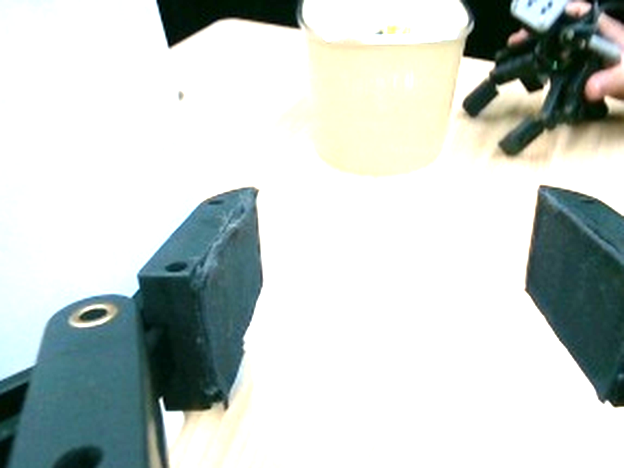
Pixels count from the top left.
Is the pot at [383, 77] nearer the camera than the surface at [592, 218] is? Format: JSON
{"answer": false}

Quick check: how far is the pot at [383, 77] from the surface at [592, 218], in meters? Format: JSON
{"answer_m": 0.301}

